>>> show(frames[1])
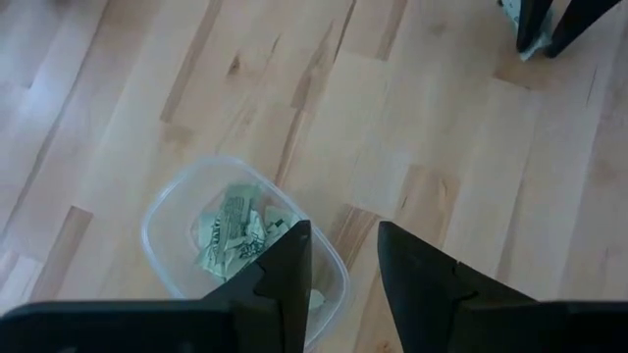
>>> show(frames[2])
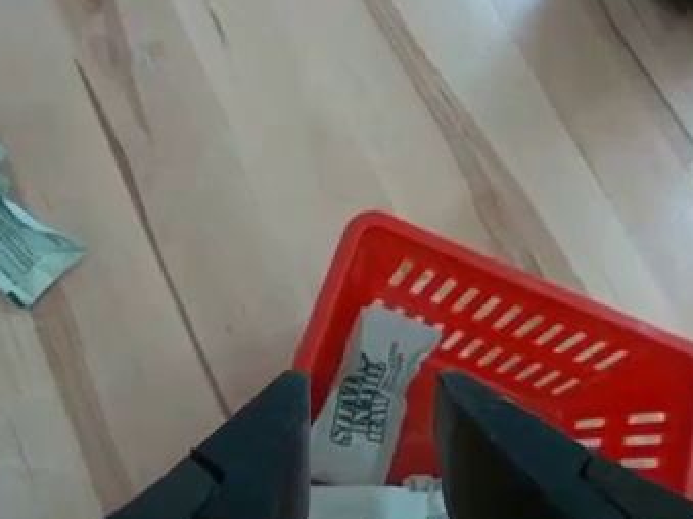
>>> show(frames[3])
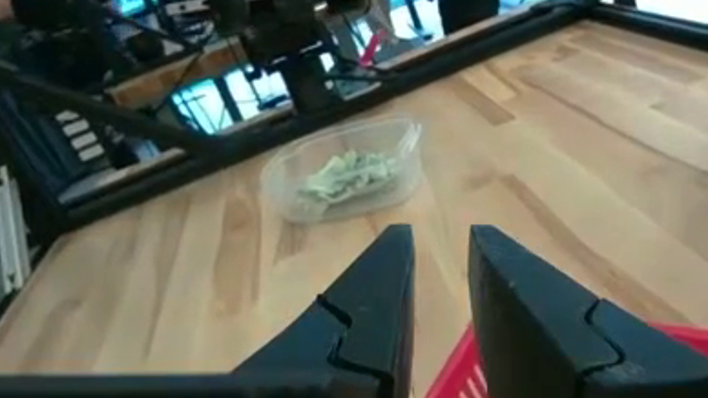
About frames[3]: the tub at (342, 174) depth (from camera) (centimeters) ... 52
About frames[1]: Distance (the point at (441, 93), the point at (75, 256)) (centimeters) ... 34
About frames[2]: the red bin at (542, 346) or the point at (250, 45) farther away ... point at (250, 45)
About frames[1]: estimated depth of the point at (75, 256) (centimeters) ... 26
